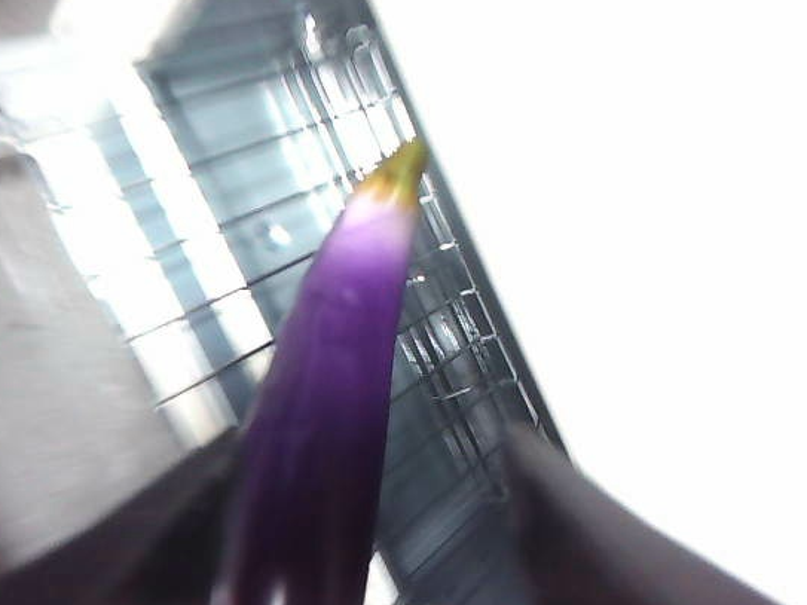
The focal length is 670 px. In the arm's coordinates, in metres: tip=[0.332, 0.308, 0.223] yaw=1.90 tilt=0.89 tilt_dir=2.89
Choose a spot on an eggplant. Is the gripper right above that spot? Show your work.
Eggplant: at (327, 379)
Where the gripper would land: (369, 448)
Gap right in the image ≈ -0.007 m
Gap up in the image ≈ 0.013 m
Image right, in the arm's axes = (cos(yaw), sin(yaw)) = (cos(1.90), sin(1.90)) = (-0.323, 0.946)
Image up, in the arm's axes = (-sin(yaw), cos(yaw)) = (-0.946, -0.323)
Move = gap right × image right + gap up × image up = -0.007 × (-0.323, 0.946) + 0.013 × (-0.946, -0.323) = (-0.010, -0.011) m
Goal = tip + move = (0.332, 0.308) + (-0.010, -0.011) = (0.322, 0.297) m
Length of the move = √((-0.010)² + (-0.011)²) = 0.015 m
Lined up (within 0.02 m)? 0.015 < 0.02, so yes
